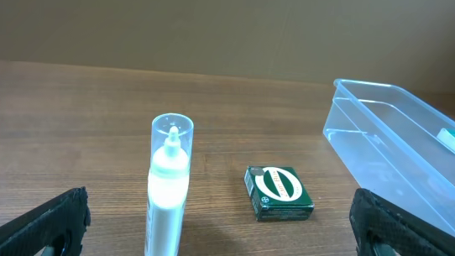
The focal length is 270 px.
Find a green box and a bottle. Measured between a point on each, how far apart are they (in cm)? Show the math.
Green box: at (277, 191), depth ≈ 31.0 cm
Bottle: at (169, 189), depth ≈ 18.1 cm
Difference in the image plane ≈ 10.7 cm
Depth difference = 31.0 - 18.1 = 12.9 cm
Distance = √(difference in the image plane² + depth difference²) = √(10.7² + 12.9²) = 16.8 cm
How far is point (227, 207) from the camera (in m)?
0.312
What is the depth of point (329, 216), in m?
0.324
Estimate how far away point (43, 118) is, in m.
0.398
